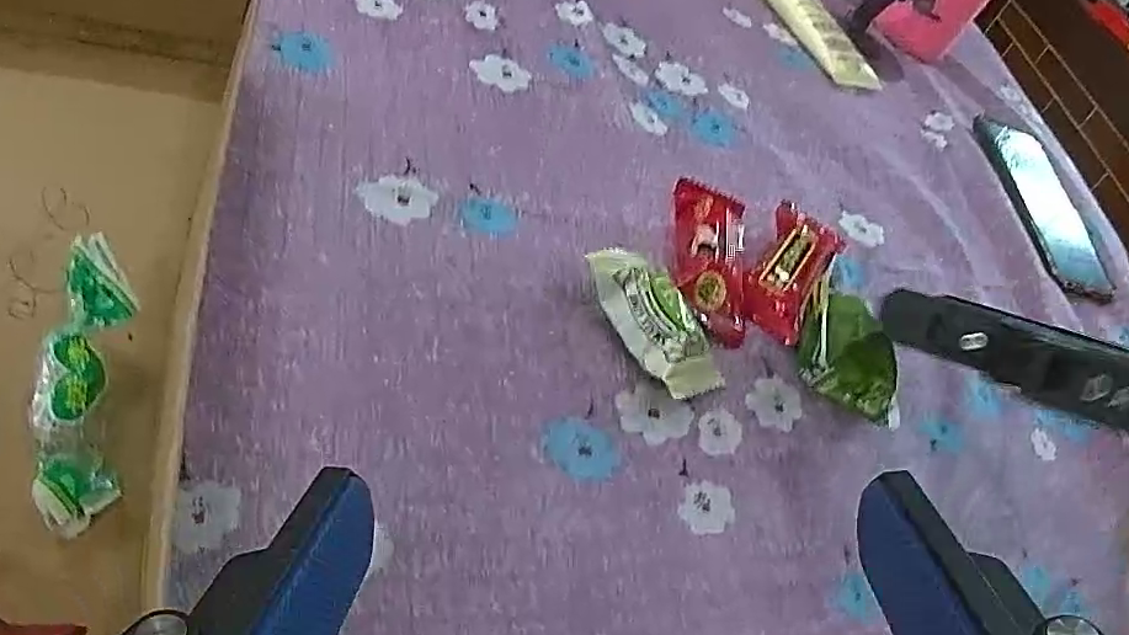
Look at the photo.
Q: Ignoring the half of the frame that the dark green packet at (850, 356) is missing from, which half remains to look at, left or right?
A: Right
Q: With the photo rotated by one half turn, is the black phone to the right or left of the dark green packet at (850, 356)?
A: Left
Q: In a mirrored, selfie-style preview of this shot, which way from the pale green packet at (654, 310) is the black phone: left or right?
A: Left
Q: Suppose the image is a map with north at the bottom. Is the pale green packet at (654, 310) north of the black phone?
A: Yes
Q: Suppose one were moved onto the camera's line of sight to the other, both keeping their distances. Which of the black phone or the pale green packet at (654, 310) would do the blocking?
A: The pale green packet
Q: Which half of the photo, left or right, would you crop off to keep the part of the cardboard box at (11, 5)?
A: Right
